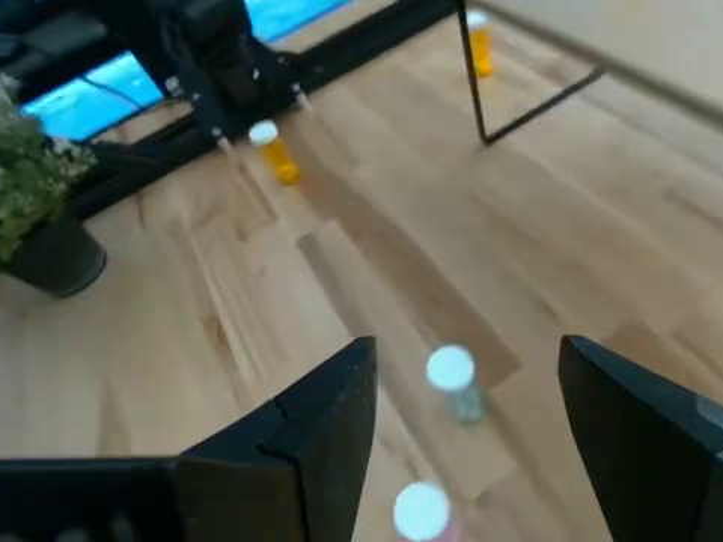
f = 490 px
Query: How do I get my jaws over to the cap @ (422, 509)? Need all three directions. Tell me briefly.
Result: 1.4 cm left, 13.3 cm down and 8.1 cm forward to get there.
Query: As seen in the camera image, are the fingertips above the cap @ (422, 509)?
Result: Yes.
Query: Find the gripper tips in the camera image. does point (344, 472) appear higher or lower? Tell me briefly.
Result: Point (344, 472) is lower in the camera image.
